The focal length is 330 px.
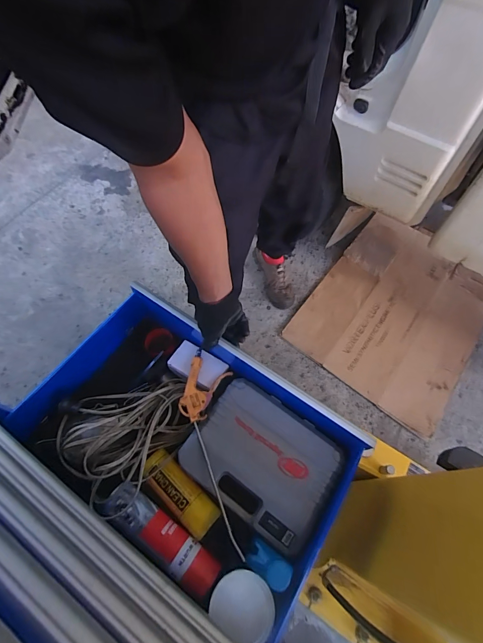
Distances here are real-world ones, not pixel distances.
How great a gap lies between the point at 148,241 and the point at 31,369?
24.89 inches

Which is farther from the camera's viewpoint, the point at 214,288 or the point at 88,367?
the point at 88,367

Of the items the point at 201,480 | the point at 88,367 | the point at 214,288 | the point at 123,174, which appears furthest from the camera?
the point at 123,174

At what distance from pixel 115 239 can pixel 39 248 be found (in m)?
0.299

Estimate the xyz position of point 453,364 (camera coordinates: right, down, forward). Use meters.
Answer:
(0.761, 0.149, 1.182)

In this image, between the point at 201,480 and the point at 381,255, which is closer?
the point at 201,480

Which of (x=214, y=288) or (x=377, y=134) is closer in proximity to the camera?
(x=214, y=288)

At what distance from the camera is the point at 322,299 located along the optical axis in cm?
130.4

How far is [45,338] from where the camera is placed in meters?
1.147

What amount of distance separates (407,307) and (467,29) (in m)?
0.892

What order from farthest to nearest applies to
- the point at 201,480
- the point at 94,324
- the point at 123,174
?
the point at 123,174, the point at 94,324, the point at 201,480

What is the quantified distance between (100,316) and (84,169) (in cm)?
86.3

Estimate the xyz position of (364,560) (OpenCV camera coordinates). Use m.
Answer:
(0.217, 0.418, 0.600)

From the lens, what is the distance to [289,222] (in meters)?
0.885

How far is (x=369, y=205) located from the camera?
3.207ft

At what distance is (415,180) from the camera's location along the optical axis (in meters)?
0.823

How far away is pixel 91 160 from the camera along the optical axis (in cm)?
162.8

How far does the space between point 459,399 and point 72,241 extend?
1.610m

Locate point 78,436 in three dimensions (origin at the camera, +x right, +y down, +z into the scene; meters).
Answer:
(-0.297, 0.210, 0.625)

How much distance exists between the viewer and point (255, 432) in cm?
65.7

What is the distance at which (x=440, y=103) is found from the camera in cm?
66.3

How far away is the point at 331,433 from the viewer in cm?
66.7

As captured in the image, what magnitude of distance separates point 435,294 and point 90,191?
1562 millimetres
